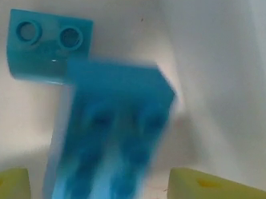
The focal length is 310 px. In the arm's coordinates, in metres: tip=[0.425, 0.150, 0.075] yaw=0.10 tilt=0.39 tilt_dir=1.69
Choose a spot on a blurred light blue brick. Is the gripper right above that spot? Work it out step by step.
Blurred light blue brick: pixel (109, 145)
Spot straight below the gripper: (99, 168)
Offset right in the image ~ 0.003 m
Offset up in the image ~ 0.008 m
Image right, in the arm's axes = (cos(yaw), sin(yaw)) = (cos(0.10), sin(0.10)) = (0.995, 0.100)
Image up, in the arm's axes = (-sin(yaw), cos(yaw)) = (-0.100, 0.995)
Move = offset right * image right + offset up * image up = 0.003 * (0.995, 0.100) + 0.008 * (-0.100, 0.995) = (0.002, 0.008) m
Goal = tip + move = (0.425, 0.150) + (0.002, 0.008) = (0.427, 0.158) m
Length of the move = sqrt(0.002**2 + 0.008**2) = 0.008 m
Lined up (within 0.02 m)? 0.008 < 0.02, so yes
